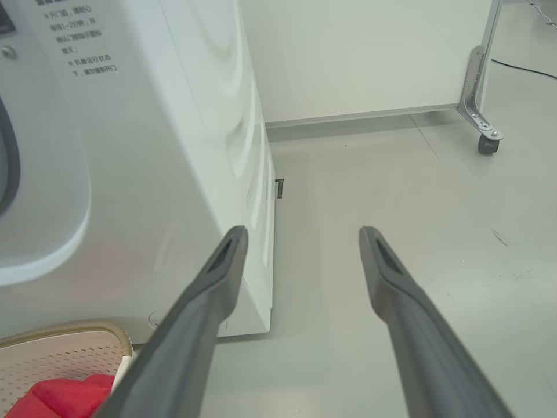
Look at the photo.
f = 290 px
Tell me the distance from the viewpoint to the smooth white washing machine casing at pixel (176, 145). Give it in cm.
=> Around 20.6 cm
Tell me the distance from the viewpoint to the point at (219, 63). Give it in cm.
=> Around 32.1 cm
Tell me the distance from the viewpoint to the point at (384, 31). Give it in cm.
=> Around 65.6 cm
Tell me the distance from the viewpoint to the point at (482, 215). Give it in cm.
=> Around 57.4 cm
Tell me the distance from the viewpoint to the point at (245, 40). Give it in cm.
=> Around 48.4 cm
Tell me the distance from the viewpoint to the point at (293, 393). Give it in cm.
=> Around 38.6 cm
